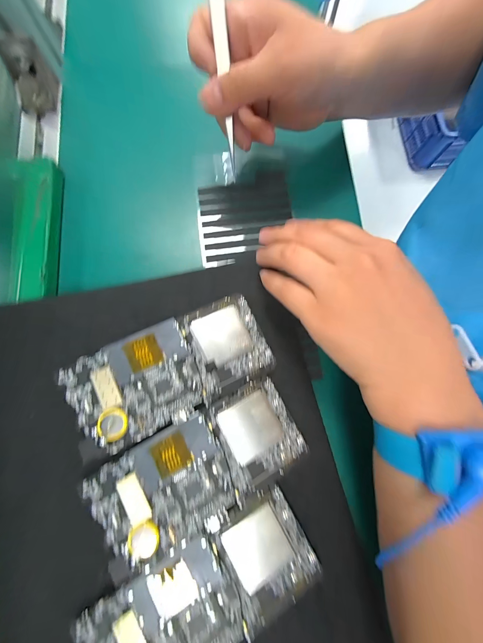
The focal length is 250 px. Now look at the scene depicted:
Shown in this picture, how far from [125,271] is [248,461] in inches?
30.99

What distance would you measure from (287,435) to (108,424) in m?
0.134

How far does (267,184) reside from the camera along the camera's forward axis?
25.1cm

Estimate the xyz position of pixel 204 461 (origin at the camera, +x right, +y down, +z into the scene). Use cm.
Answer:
(-2.8, 10.4, 18.3)

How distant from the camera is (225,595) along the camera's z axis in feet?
0.557

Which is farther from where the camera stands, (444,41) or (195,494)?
(444,41)

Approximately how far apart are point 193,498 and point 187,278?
0.174 metres

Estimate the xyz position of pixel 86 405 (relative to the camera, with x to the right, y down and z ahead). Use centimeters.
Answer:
(-11.4, 6.2, 18.1)

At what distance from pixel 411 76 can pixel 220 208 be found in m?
0.201

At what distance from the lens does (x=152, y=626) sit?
160 millimetres

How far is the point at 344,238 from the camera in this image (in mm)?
158

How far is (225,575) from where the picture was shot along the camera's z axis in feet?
0.561

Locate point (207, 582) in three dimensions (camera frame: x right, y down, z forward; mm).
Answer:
(-23, 179, 168)

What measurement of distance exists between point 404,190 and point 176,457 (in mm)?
1414

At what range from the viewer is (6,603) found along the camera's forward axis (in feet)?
0.503

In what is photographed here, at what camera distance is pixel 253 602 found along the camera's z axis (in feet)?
0.562

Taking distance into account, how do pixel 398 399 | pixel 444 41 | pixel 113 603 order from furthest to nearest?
pixel 444 41 → pixel 113 603 → pixel 398 399

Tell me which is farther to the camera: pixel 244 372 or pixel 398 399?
pixel 244 372

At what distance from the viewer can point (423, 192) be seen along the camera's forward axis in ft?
3.629

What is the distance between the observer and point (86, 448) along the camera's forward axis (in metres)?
0.176

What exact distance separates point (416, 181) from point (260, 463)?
1.387 meters

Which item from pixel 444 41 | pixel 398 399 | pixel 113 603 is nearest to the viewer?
pixel 398 399
